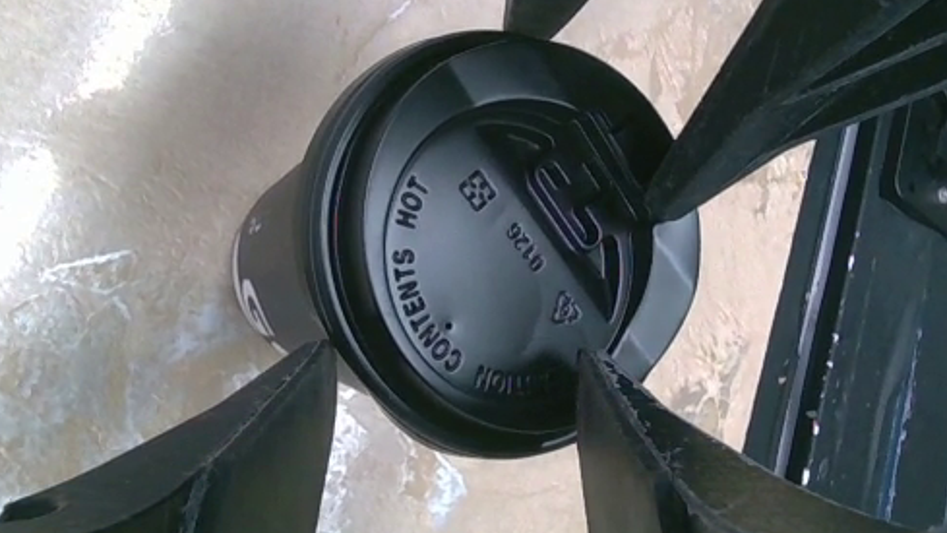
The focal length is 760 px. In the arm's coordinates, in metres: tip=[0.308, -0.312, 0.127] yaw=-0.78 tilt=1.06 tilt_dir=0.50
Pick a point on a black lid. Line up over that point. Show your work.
Black lid: at (488, 247)
Where the gripper would land: (453, 363)
Error right in the picture ≈ 0.003 m
Error up in the picture ≈ 0.021 m
Picture right, in the arm's axes = (cos(yaw), sin(yaw)) = (cos(-0.78), sin(-0.78)) = (0.711, -0.703)
Picture up, in the arm's axes = (-sin(yaw), cos(yaw)) = (0.703, 0.711)
Move = error right × picture right + error up × picture up = 0.003 × (0.711, -0.703) + 0.021 × (0.703, 0.711) = (0.017, 0.013) m
Target = tip + move = (0.308, -0.312) + (0.017, 0.013) = (0.325, -0.299) m
Distance to move = √(0.017² + 0.013²) = 0.021 m
Lined up before the move (within 0.02 m)? 0.021 ≥ 0.02, so no
